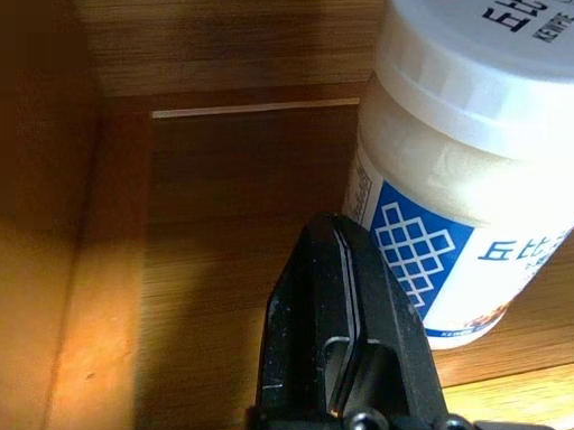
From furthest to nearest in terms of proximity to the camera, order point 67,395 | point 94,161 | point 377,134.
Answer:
point 94,161, point 67,395, point 377,134

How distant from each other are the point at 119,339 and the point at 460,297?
105 millimetres

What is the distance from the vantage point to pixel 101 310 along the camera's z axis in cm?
15.2

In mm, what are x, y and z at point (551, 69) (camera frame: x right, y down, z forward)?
(41, -23, 66)

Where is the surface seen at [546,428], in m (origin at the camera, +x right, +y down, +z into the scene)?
(0.038, 0.032, 0.065)

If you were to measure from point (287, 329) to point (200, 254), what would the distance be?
0.10 meters

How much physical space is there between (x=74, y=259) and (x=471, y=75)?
0.15 meters

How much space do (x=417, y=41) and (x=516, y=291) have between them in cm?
7.9

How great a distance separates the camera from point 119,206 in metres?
0.18

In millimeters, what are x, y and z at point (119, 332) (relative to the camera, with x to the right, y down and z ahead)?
(-54, 38, 146)

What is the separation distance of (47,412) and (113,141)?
12.0 centimetres

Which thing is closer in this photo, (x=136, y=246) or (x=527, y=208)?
(x=527, y=208)

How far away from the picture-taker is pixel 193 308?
0.15 metres

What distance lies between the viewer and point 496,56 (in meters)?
0.07

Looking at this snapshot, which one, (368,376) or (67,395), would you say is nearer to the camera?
(368,376)

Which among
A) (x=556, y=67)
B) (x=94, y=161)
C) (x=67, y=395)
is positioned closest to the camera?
(x=556, y=67)

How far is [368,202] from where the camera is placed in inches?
4.01

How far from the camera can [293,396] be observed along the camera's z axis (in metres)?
0.07

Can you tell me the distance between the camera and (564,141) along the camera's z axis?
7.0cm

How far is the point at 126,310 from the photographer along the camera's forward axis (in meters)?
0.15

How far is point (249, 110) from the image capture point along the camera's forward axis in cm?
22.2

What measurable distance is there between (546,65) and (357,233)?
0.152 ft

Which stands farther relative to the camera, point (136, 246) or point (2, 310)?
point (136, 246)
